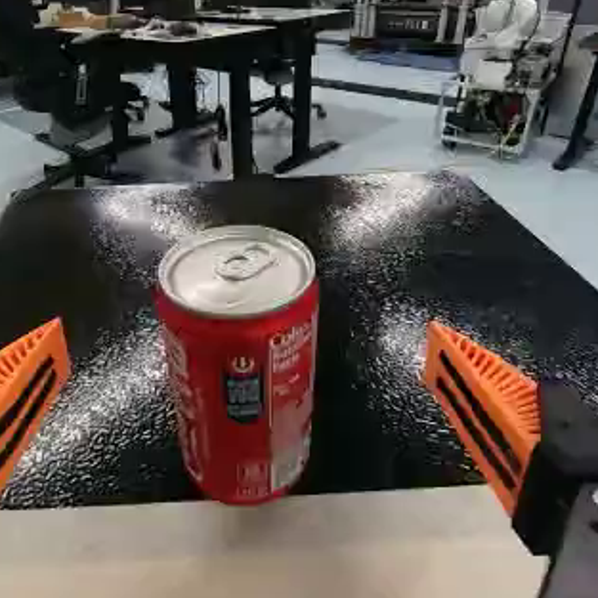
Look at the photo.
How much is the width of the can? About 2.0 inches, judging by the image.
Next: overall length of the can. Probably 4.4 inches.
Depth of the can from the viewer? Roughly 5.8 inches from the viewpoint.
